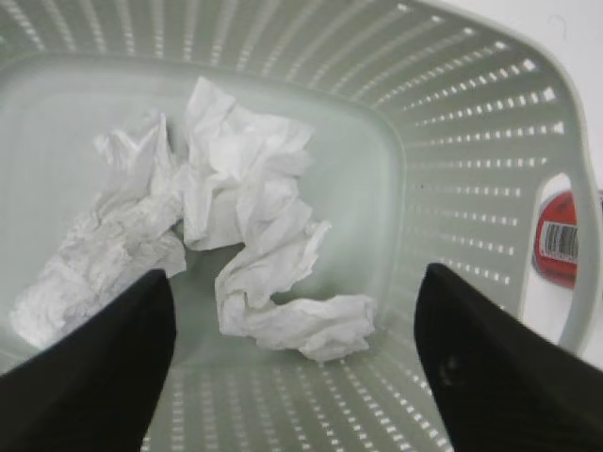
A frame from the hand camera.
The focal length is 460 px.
> How far in front of the end effector tip, along its axis, is the wads @ (253,226) (centimeters)? Reply in plain English.
Looking down the gripper's axis, the fingertips are behind the wads @ (253,226) by 7.3 centimetres.
> Distance from the jaw tips to the handle cutout @ (560,239) along the approach axis (centimeters)? Reply in plain English.
In the gripper's forward direction, the gap from the tips to the handle cutout @ (560,239) measures 9.9 centimetres.
> Operator check: the handle cutout @ (560,239) left or right of TCP? Reply in plain English.
The handle cutout @ (560,239) is positioned to the gripper's right.
> Is the wads @ (253,226) positioned to the left or right of the gripper in this frame? Reply in plain English.
For alignment with the wads @ (253,226), the direction of travel is left.
